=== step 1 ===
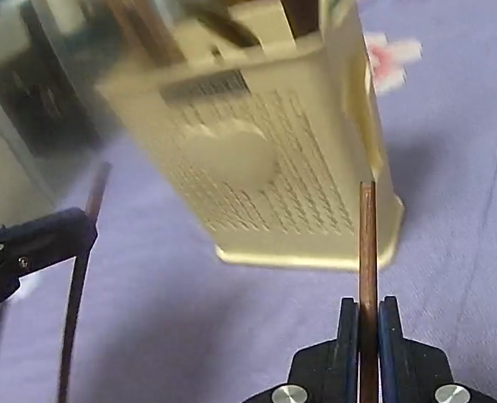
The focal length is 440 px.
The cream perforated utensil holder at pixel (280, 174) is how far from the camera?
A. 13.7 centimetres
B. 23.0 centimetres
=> B
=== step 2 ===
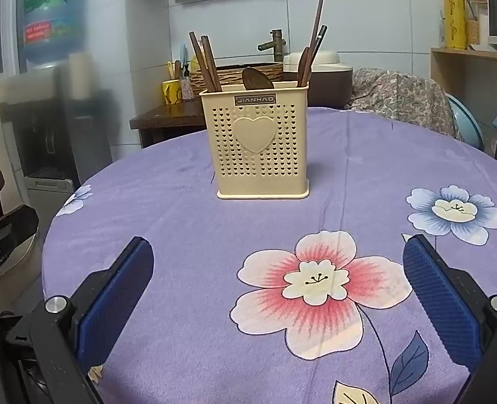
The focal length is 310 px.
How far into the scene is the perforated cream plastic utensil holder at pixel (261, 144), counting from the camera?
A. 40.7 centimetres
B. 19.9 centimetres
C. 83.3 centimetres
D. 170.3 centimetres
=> A
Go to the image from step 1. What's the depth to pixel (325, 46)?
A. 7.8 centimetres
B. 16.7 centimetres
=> B
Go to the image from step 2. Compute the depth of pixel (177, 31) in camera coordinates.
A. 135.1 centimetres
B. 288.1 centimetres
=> A
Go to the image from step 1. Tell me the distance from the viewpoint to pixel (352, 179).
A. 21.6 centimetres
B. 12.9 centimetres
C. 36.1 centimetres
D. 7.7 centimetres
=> A
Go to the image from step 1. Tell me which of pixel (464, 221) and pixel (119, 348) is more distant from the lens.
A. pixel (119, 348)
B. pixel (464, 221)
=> A
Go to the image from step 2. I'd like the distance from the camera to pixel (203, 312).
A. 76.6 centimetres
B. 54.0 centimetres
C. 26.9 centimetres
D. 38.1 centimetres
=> C
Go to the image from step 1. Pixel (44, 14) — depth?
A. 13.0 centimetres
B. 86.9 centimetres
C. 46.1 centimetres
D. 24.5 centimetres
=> B
